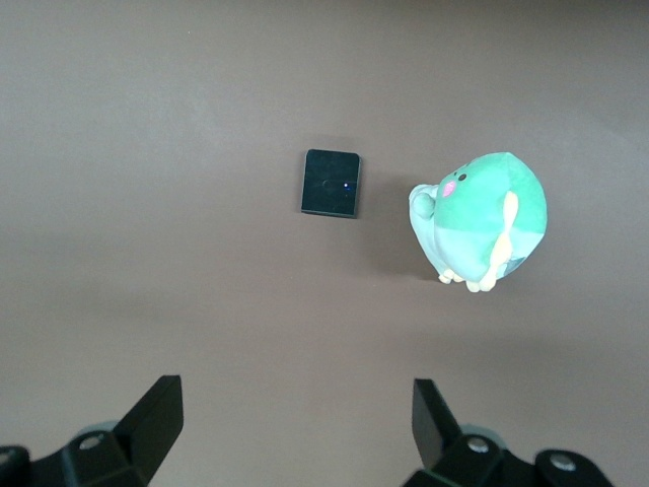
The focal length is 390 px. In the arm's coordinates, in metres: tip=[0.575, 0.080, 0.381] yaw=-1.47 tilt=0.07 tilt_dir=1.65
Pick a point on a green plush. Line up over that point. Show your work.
Green plush: pixel (479, 222)
Spot straight below the gripper: (336, 256)
Gap right in the image ≈ 0.136 m
Gap up in the image ≈ 0.056 m
Image right, in the arm's axes = (cos(yaw), sin(yaw)) = (cos(-1.47), sin(-1.47)) = (0.101, -0.995)
Image up, in the arm's axes = (-sin(yaw), cos(yaw)) = (0.995, 0.101)
Move = gap right × image right + gap up × image up = 0.136 × (0.101, -0.995) + 0.056 × (0.995, 0.101) = (0.069, -0.130) m
New position = tip + move = (0.575, 0.080) + (0.069, -0.130) = (0.644, -0.050) m
Distance to move = √(0.069² + (-0.130)²) = 0.147 m
Already lined up (within 0.02 m)? 0.147 ≥ 0.02, so no
